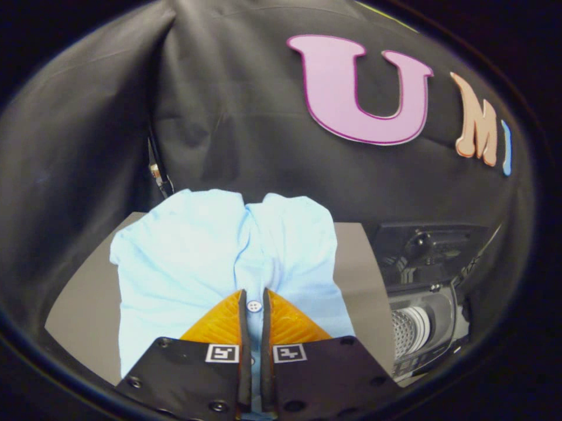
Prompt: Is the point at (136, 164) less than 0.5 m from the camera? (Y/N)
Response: Y

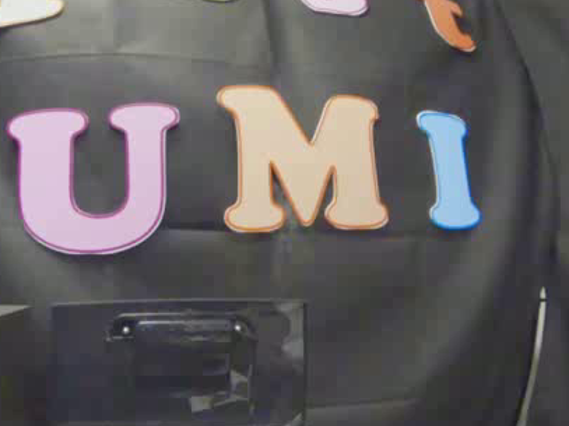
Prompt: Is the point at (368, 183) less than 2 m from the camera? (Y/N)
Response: Y

